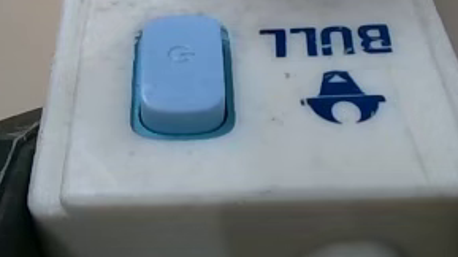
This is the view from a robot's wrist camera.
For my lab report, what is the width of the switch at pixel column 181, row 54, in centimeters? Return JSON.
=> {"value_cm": 1.1}
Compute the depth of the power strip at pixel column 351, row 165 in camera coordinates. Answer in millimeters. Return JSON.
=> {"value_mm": 72}
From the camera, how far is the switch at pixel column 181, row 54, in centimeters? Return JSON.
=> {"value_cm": 7.9}
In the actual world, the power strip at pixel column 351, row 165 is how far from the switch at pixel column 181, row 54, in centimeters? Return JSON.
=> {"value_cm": 2.5}
